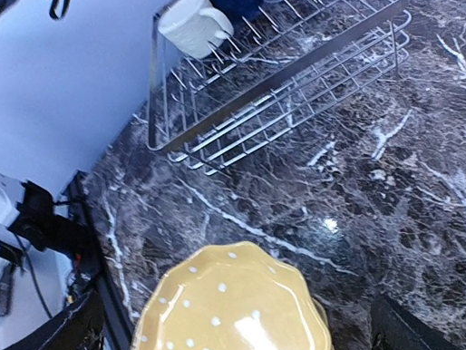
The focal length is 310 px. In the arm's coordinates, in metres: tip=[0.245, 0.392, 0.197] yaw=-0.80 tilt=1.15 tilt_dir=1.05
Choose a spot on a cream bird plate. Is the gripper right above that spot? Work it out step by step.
Cream bird plate: at (232, 311)
Where the gripper would land: (327, 328)
Error right in the picture ≈ -0.084 m
Error up in the picture ≈ 0.021 m
Picture right, in the arm's axes = (cos(yaw), sin(yaw)) = (cos(-0.80), sin(-0.80)) = (0.697, -0.717)
Picture up, in the arm's axes = (-sin(yaw), cos(yaw)) = (0.717, 0.697)
Move = error right * picture right + error up * picture up = -0.084 * (0.697, -0.717) + 0.021 * (0.717, 0.697) = (-0.043, 0.075) m
Target = tip + move = (0.245, 0.392) + (-0.043, 0.075) = (0.202, 0.467) m
Length of the move = sqrt((-0.043)^2 + 0.075^2) = 0.086 m
Lined up (within 0.02 m)? 0.086 >= 0.02, so no
